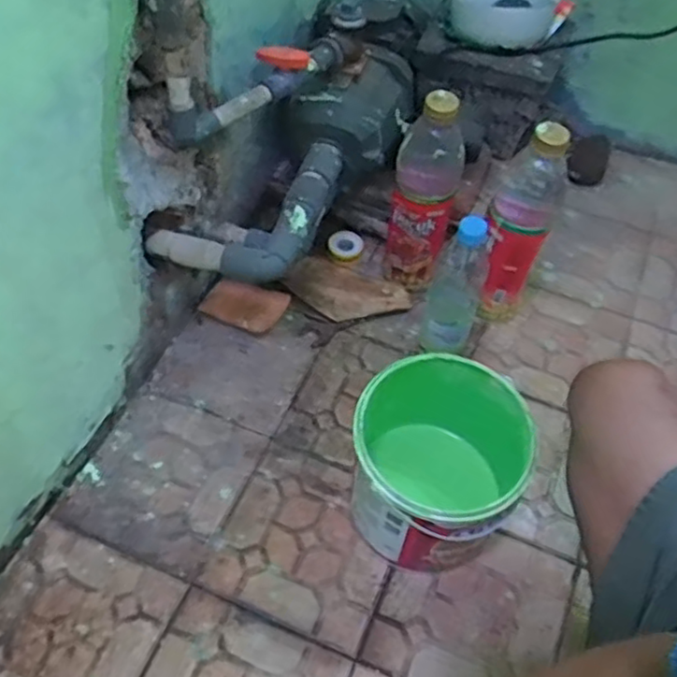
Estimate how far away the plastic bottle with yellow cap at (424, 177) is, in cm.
92.8
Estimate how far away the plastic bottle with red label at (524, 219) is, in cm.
90.4
